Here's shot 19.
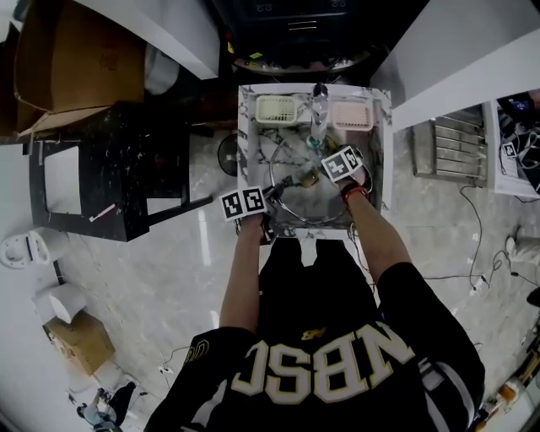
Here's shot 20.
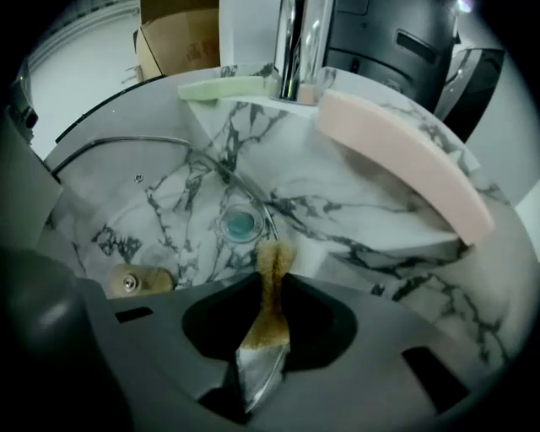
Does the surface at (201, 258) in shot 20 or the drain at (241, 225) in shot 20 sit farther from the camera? The drain at (241, 225) in shot 20.
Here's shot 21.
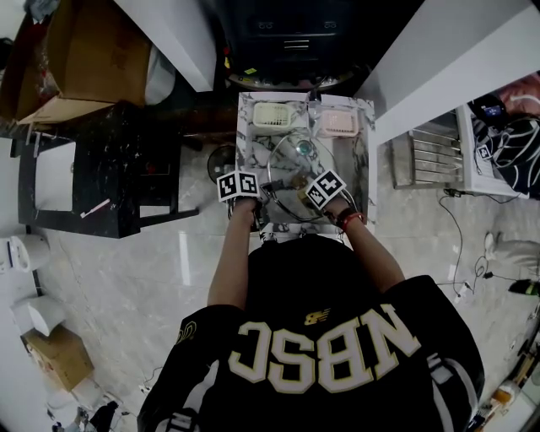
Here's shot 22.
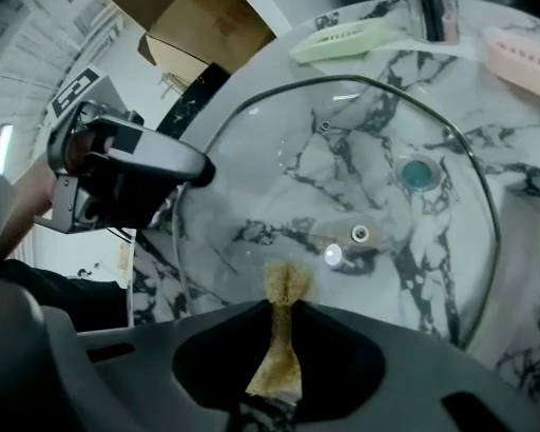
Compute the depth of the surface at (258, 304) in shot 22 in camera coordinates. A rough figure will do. Approximately 9cm.
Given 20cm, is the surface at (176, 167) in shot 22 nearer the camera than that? Yes.
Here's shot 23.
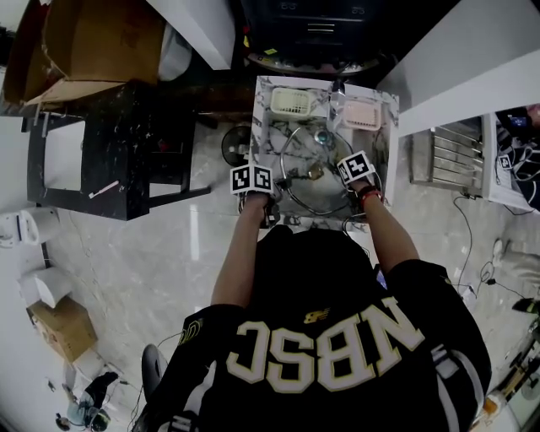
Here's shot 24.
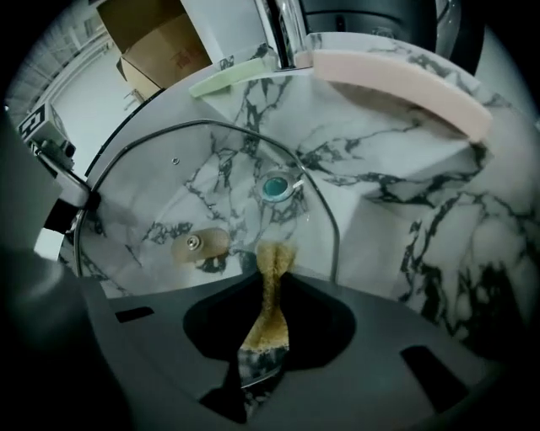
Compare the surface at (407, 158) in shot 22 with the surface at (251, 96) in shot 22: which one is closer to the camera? The surface at (407, 158) in shot 22.
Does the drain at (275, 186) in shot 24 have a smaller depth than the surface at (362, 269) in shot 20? No.
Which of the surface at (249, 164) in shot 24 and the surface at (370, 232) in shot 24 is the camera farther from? The surface at (249, 164) in shot 24.
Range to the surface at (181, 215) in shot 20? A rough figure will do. Approximately 17cm.
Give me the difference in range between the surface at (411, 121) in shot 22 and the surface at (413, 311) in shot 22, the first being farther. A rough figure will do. Approximately 3cm.
